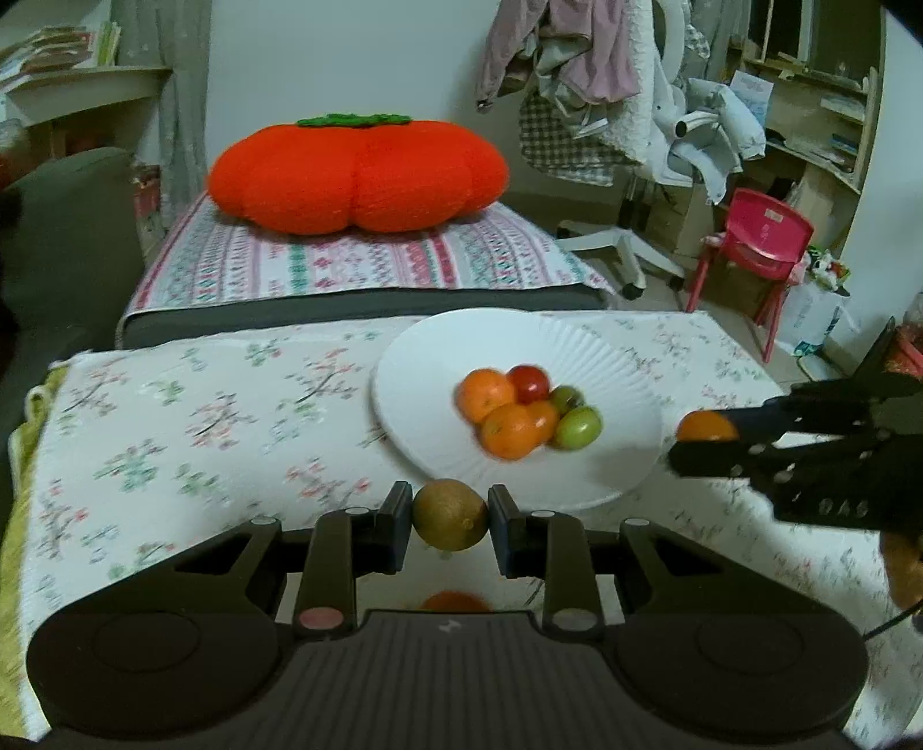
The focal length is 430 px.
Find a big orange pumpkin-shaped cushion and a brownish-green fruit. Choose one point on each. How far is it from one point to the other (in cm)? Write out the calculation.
Big orange pumpkin-shaped cushion: pixel (358, 173), depth ≈ 36.5 cm
Brownish-green fruit: pixel (449, 537), depth ≈ 14.0 cm
Difference across the image ≈ 27.2 cm
Depth difference = 36.5 - 14.0 = 22.5 cm
Total distance = sqrt(difference across the image^2 + depth difference^2) = sqrt(27.2^2 + 22.5^2) = 35.3 cm
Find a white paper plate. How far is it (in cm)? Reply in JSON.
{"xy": [583, 352], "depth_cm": 35.9}
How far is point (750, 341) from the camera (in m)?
1.212
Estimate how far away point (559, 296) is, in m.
0.480
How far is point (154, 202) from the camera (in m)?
1.263
